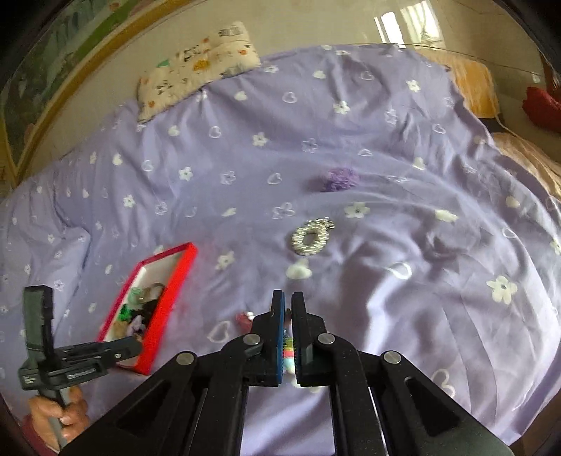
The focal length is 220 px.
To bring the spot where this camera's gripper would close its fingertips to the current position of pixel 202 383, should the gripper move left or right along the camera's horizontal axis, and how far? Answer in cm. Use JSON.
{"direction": "left", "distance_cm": 3.2}

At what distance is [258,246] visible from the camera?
14.36 inches

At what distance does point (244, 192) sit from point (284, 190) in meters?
0.112

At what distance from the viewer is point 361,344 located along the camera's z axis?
0.170 meters

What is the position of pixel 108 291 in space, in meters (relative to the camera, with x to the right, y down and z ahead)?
(-0.497, 0.144, 0.447)

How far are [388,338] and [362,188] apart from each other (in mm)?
296

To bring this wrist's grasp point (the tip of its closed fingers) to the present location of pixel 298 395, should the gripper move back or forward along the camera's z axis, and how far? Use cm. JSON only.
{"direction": "forward", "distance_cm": 2.6}

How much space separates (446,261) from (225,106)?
25.38 inches

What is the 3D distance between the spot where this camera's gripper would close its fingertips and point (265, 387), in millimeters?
115

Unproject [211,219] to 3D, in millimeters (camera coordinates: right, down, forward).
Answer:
(-173, -49, 488)

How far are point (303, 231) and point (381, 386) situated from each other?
28.9 cm

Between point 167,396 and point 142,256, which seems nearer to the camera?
point 167,396

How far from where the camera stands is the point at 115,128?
1.650 ft

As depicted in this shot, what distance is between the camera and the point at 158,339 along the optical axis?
0.872 ft

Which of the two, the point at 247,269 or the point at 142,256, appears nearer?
the point at 247,269

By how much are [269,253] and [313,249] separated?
0.074 m

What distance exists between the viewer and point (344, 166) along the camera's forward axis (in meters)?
0.477

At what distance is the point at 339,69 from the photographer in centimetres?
47.0

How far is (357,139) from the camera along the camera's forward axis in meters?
0.502

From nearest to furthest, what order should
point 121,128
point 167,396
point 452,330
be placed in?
1. point 167,396
2. point 452,330
3. point 121,128

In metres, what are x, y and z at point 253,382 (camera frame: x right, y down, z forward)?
(-0.012, 0.053, 0.068)

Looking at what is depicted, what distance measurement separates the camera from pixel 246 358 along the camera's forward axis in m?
0.071

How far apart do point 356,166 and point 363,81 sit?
274mm

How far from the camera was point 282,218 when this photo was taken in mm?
399

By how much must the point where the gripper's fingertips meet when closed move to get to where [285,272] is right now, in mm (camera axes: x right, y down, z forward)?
(-1, 9, 174)

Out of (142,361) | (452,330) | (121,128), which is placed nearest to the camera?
(452,330)

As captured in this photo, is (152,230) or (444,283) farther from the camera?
(152,230)
